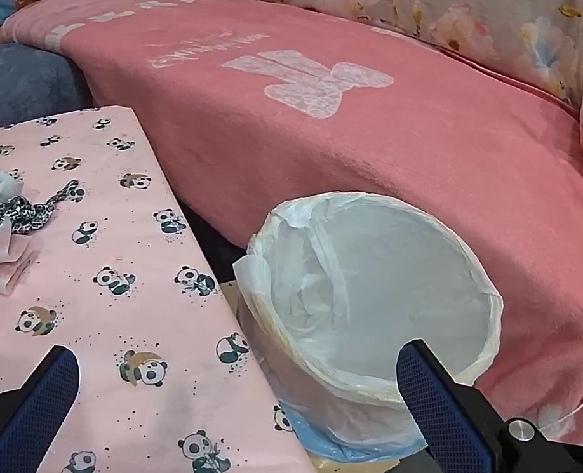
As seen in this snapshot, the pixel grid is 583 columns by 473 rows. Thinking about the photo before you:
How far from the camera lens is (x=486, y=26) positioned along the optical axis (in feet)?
2.62

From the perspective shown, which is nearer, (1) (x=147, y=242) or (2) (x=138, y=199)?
(1) (x=147, y=242)

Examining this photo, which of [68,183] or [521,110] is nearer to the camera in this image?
[68,183]

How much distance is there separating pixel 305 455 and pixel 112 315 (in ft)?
0.60

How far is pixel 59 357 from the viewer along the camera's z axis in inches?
3.54

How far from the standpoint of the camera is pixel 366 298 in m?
0.52

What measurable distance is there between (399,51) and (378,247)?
578 mm

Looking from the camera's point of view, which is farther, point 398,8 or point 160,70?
point 398,8

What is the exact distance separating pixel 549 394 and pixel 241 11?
104.7cm

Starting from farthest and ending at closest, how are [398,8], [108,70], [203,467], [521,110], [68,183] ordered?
[398,8]
[521,110]
[108,70]
[68,183]
[203,467]

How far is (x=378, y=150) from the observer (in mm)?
471

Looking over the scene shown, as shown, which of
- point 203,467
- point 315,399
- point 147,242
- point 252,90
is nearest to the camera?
point 203,467

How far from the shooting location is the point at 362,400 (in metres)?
0.26

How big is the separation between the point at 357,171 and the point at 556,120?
61.0 centimetres

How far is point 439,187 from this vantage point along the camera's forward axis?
0.44 m

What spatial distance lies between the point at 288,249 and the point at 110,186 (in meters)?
0.21

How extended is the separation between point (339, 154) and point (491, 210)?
0.20 metres

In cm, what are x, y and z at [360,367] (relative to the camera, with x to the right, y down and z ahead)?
(9.9, 18.0, 52.0)

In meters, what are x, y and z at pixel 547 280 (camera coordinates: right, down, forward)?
(0.291, 0.047, 0.374)

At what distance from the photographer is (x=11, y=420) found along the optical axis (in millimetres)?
64

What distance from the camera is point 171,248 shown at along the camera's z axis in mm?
350

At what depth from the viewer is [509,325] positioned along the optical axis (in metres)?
0.42

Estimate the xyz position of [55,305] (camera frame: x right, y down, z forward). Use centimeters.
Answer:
(-19.4, 5.7, 28.1)
